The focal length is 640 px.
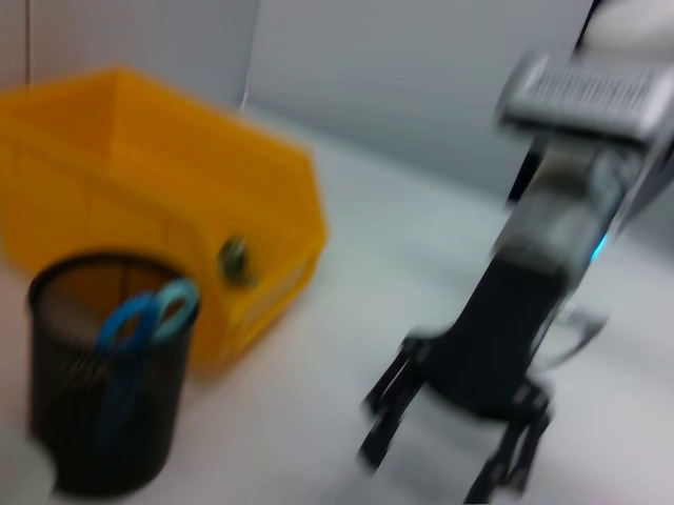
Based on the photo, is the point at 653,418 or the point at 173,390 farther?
the point at 653,418

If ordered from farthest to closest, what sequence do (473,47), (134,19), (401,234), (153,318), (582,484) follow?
(473,47)
(401,234)
(134,19)
(582,484)
(153,318)

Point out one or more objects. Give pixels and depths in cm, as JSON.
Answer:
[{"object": "pen holder", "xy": [105, 409], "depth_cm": 31.4}]

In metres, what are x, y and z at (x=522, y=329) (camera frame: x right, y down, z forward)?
(0.103, 0.040, 0.346)

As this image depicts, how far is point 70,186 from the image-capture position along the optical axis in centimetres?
41.4

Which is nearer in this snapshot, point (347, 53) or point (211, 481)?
point (211, 481)

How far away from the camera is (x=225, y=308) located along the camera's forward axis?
39.2 cm

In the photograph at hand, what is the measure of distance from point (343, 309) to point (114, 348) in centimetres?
26.9

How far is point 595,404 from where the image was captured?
516 mm

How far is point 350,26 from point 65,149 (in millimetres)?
494

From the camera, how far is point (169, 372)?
0.322 meters

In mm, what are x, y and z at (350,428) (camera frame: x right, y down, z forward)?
(13, 117, 430)

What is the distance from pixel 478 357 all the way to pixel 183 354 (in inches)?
6.00

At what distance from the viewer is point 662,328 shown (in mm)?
641

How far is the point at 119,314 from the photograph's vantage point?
29.1cm

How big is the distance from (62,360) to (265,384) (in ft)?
0.571

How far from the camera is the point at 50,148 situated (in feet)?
1.321

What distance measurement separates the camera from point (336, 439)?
0.421 m
